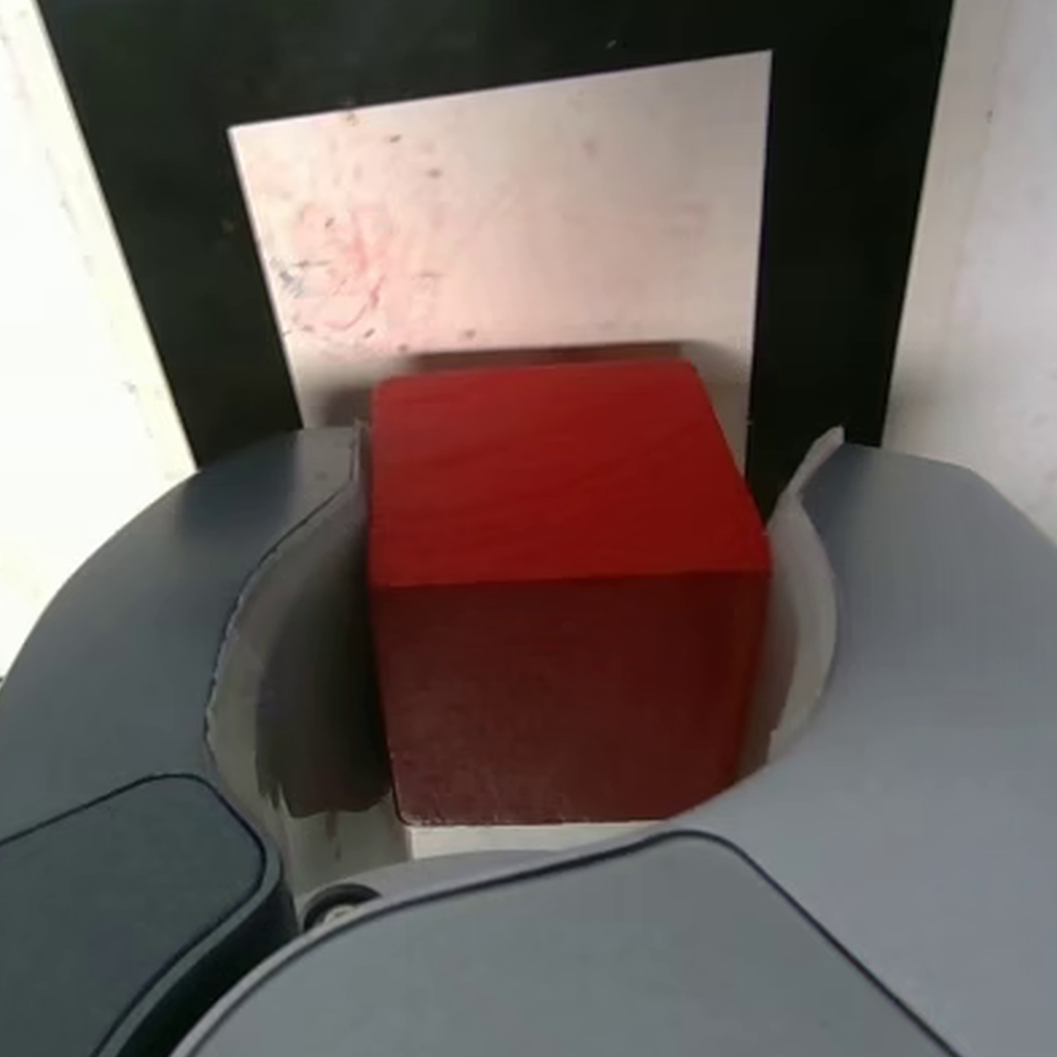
The maximum extent of the red cube is roughly 5.4 cm.
A grasp on the red cube requires a jaw opening of about 3.8 cm.
